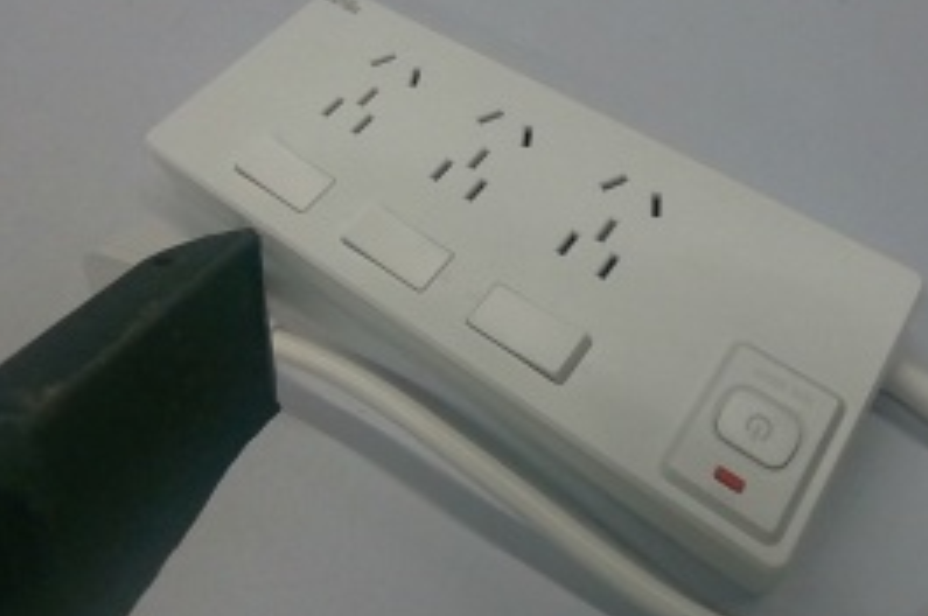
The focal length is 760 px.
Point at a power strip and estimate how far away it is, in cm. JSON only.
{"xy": [653, 327], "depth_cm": 18.8}
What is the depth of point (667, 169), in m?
0.215
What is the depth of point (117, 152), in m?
0.258
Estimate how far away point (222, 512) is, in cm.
19.1
